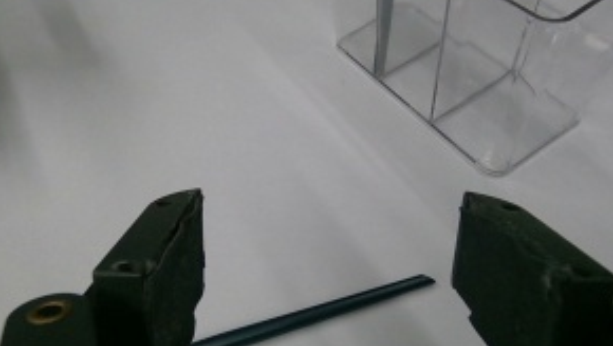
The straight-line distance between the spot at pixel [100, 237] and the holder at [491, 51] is 19.5 cm.
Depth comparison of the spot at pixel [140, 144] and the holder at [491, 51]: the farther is the spot at pixel [140, 144].
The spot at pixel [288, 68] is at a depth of 27.6 cm.
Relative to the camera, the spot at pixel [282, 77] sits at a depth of 27.2 cm.
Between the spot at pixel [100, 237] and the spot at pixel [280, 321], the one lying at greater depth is the spot at pixel [100, 237].
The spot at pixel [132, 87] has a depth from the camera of 28.7 cm.
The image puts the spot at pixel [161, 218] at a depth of 8.4 cm.
